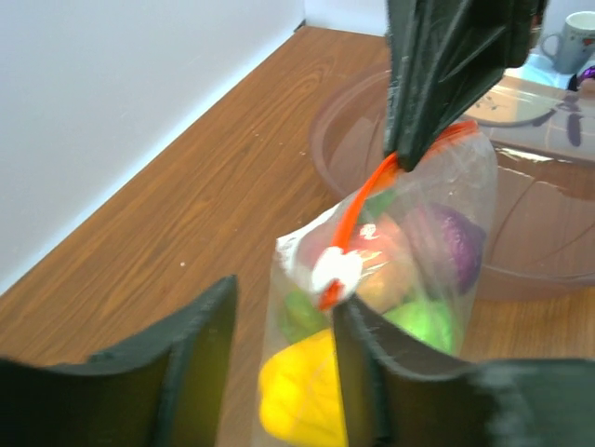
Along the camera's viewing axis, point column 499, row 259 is 0.46 m out.
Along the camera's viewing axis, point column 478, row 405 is 0.04 m out.
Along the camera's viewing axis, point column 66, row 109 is 0.51 m out.
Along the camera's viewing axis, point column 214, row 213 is 0.56 m out.
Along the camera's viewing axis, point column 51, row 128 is 0.50 m out.
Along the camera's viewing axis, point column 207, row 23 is 0.68 m out.
